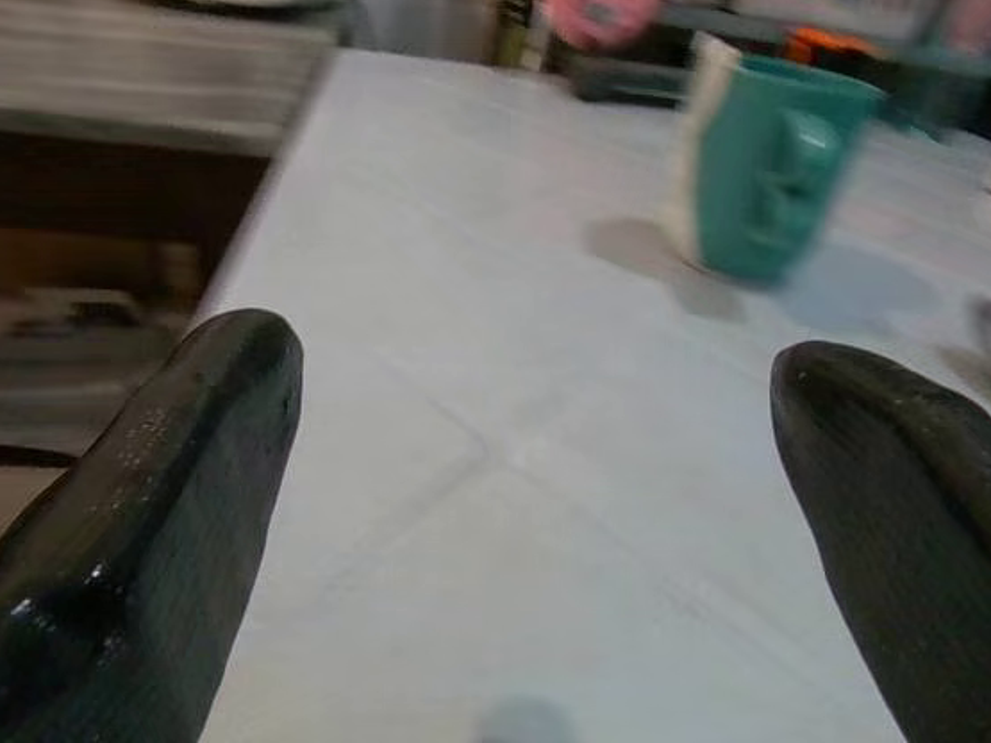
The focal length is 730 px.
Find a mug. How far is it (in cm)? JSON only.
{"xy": [768, 159], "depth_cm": 30.7}
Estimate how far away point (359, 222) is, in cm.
35.9
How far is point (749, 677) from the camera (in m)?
0.163
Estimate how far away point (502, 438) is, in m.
0.225
